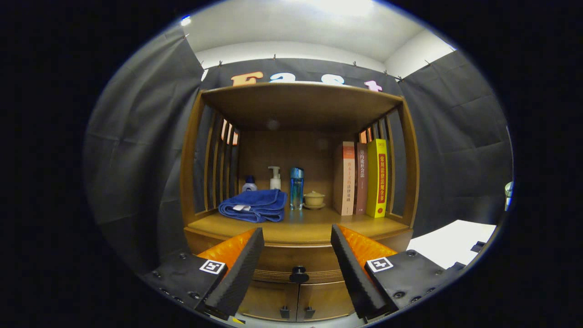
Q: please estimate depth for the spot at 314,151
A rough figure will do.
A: 69 cm
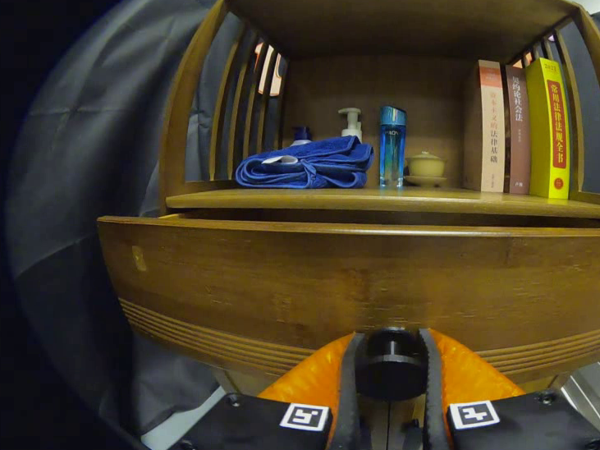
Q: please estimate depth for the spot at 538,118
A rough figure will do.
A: 28 cm
